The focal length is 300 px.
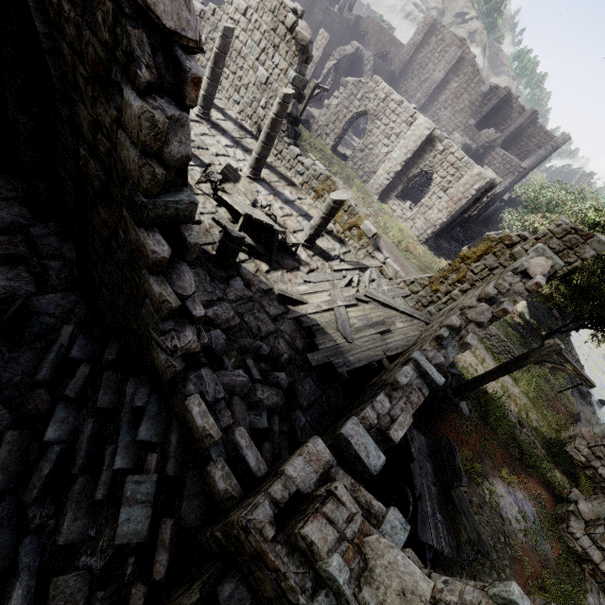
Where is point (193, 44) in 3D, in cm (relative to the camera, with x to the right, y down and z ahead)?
(-103, -244, 287)

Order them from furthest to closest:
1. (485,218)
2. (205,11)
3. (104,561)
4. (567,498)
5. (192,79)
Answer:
(485,218)
(205,11)
(567,498)
(104,561)
(192,79)

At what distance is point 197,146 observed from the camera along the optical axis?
11266 millimetres

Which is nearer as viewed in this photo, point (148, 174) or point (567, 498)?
point (148, 174)

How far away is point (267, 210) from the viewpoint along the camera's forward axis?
10.4m

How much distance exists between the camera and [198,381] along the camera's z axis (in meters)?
4.28

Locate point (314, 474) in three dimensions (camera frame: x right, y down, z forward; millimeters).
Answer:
(143, 2079, 3666)

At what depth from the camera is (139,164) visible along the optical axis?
3.11 m

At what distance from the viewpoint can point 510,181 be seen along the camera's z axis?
1329 inches

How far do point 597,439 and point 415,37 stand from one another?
141 feet

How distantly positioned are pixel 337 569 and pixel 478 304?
7053mm

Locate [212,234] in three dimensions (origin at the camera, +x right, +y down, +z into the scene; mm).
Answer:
(-2642, -1978, 8852)

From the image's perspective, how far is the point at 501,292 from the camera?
7836mm

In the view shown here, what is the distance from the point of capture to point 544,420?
15797mm

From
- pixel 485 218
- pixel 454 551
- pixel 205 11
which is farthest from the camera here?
pixel 485 218

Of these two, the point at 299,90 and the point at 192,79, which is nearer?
the point at 192,79

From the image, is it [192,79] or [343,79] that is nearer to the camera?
[192,79]

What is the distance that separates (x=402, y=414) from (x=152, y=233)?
510 centimetres

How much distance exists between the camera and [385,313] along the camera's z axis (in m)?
9.78

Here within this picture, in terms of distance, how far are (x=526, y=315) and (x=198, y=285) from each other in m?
29.0

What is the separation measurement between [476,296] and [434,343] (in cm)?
220

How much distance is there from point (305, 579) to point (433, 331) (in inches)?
269

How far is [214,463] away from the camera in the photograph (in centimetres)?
400
